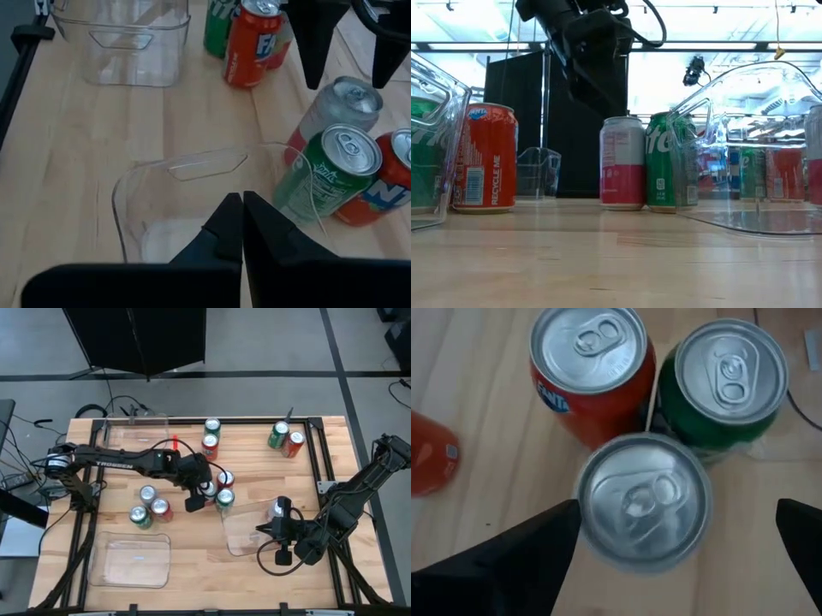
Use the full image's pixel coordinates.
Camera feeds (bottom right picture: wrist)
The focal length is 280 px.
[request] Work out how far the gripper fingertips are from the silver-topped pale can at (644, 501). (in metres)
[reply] 0.015 metres, roughly.
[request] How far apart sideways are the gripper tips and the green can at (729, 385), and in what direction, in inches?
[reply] Something like 1.0 inches right.
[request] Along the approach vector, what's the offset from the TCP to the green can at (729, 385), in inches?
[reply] About 1.3 inches, forward only.
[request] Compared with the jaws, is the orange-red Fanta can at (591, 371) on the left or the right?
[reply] From what I can see, left.
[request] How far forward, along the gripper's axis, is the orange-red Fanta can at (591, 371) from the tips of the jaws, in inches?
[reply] Something like 1.4 inches.
